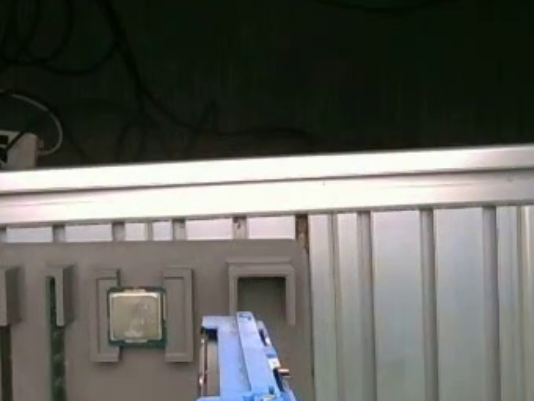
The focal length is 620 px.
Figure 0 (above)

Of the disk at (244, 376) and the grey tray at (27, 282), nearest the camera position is the disk.
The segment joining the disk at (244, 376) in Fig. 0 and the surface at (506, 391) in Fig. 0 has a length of 29.9 cm.
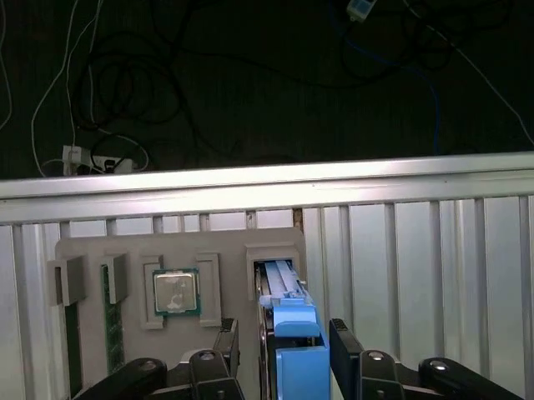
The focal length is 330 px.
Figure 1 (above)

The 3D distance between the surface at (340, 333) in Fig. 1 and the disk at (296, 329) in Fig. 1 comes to 2.0 cm.
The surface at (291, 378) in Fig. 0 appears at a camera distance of 38.9 cm.
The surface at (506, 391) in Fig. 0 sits 41.1 cm from the camera.
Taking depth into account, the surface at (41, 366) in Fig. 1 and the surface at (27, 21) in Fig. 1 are 127.1 cm apart.
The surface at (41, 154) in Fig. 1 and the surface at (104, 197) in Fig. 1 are 103.9 cm apart.
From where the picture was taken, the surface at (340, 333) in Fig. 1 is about 13.1 cm away.
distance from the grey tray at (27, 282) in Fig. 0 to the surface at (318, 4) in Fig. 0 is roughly 99.2 cm
